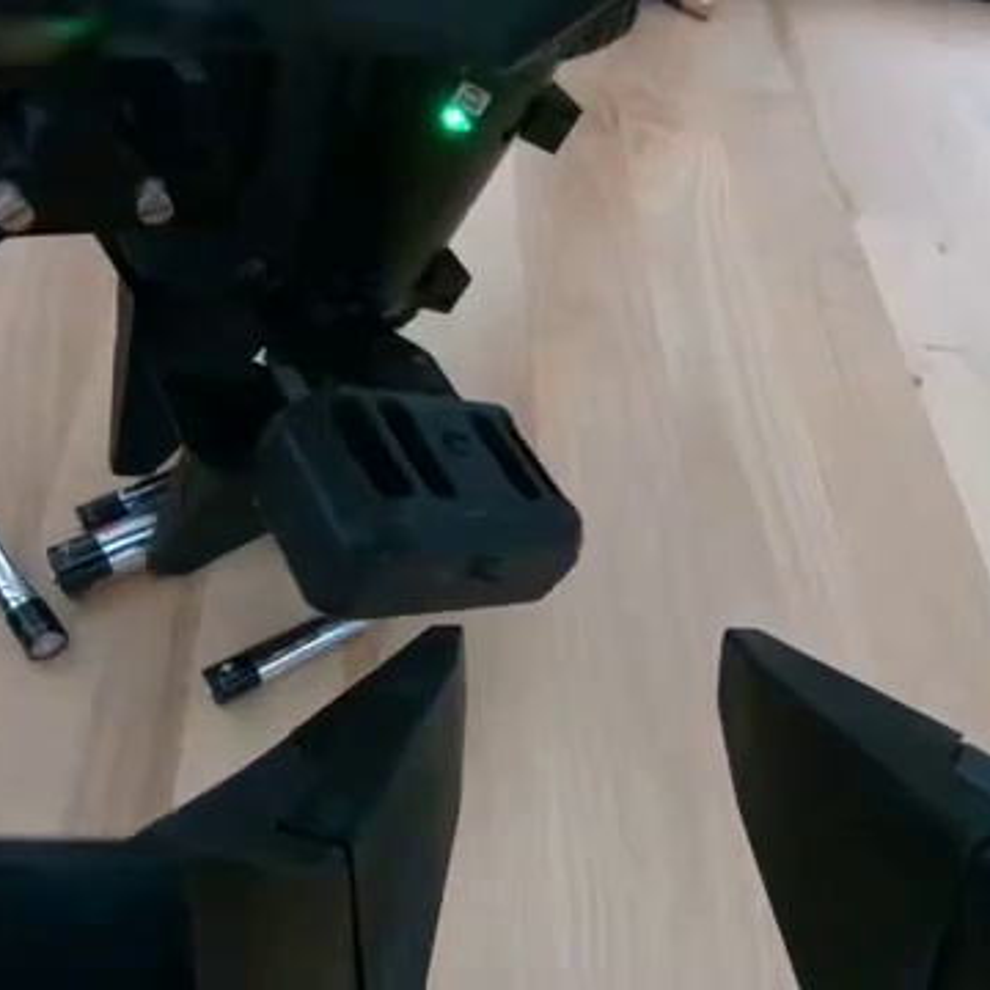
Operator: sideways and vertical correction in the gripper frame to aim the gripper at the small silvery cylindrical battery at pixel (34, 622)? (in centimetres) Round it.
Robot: Left: 13cm / down: 5cm.
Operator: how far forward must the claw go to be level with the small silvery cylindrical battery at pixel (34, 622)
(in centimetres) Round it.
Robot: About 10cm.
